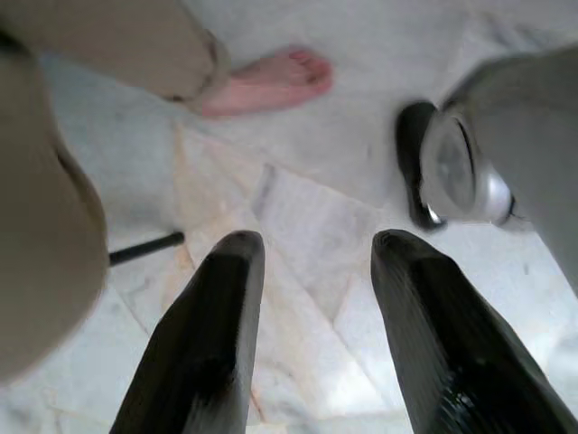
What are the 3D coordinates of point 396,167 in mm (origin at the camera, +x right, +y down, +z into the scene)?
(167, -79, 590)

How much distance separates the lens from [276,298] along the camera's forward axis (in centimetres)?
66.3

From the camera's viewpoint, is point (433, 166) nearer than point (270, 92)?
Yes

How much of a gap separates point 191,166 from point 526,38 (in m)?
0.566

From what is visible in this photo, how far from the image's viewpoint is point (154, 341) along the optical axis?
0.063 meters

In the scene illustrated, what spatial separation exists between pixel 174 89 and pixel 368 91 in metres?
0.298

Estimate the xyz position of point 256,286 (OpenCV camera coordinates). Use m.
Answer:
(-0.008, 0.016, 0.085)

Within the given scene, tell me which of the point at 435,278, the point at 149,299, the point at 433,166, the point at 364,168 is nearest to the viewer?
the point at 435,278

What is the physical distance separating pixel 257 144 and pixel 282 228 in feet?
0.496

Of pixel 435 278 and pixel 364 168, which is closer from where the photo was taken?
pixel 435 278

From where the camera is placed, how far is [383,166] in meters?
0.594

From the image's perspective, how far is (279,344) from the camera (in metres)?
0.673

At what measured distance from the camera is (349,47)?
22.70 inches

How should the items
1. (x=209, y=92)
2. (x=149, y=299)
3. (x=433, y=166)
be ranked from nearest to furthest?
(x=433, y=166) < (x=209, y=92) < (x=149, y=299)

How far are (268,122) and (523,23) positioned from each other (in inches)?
16.01

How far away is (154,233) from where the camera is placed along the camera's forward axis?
69.3 centimetres

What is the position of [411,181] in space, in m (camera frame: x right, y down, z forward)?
(0.180, -0.053, 0.553)

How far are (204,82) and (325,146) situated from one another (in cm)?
22.2

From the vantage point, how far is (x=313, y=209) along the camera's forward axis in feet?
2.055

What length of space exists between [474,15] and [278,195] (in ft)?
1.334

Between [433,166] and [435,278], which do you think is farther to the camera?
[433,166]

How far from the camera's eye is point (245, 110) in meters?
0.585

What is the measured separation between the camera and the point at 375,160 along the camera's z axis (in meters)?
0.595
